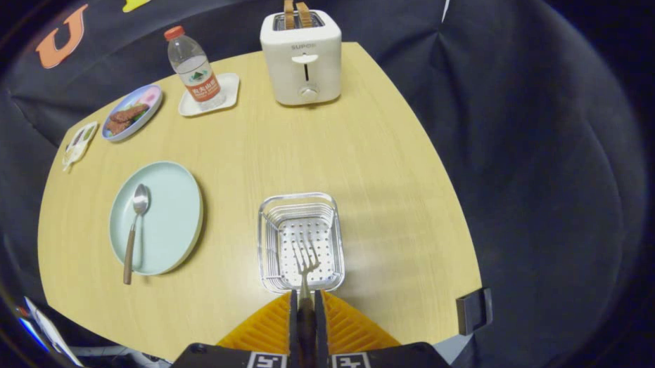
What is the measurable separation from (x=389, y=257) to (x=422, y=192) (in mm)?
127

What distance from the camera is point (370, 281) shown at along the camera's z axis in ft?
0.857

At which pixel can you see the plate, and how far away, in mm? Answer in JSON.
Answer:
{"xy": [173, 219], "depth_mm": 290}

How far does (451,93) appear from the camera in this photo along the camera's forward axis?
671mm

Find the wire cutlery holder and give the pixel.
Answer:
[301,241]

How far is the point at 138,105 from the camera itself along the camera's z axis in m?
0.397

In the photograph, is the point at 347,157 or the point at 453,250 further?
the point at 347,157

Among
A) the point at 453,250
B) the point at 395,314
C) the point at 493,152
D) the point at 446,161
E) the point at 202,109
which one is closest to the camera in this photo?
the point at 395,314

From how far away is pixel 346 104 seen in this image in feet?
1.347

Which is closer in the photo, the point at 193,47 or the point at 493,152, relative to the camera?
the point at 193,47

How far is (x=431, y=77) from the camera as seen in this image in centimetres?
71.9

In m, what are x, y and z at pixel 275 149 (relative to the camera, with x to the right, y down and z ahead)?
(-0.084, -0.065, 0.362)

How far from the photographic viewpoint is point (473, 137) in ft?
2.186

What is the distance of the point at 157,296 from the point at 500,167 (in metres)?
0.961

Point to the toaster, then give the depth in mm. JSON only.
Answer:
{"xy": [301, 57], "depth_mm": 283}

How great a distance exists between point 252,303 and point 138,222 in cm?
25.5

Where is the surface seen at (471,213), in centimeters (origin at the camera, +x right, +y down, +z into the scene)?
(58.7, 12.8, 77.4)

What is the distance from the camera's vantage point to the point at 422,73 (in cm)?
74.3

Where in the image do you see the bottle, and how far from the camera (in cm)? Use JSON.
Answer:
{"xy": [193, 68], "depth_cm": 29.0}

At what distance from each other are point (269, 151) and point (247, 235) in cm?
16.0

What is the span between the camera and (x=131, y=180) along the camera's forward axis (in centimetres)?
29.5

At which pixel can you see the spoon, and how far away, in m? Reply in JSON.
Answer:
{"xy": [136, 225], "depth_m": 0.274}

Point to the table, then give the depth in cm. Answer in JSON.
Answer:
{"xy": [359, 149], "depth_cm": 36.4}
